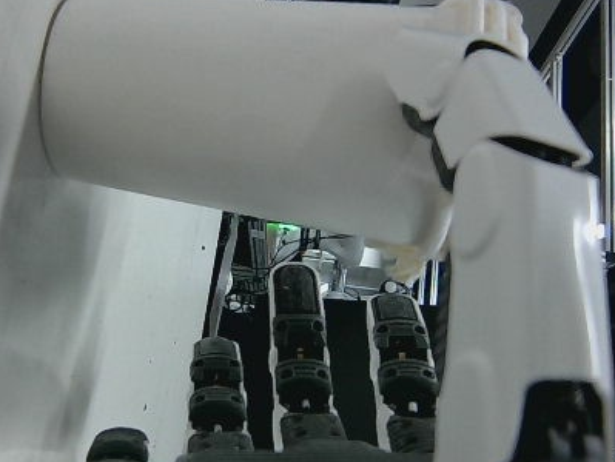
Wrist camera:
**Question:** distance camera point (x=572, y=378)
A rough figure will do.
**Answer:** Its depth is about 8 centimeters.

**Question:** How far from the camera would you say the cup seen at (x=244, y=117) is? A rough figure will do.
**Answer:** About 17 centimeters.

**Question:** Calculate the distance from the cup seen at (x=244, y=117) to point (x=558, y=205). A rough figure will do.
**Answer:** Best guess: 9 centimeters.

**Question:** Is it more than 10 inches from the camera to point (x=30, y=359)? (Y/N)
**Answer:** N

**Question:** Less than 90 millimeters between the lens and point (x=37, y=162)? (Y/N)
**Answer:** N

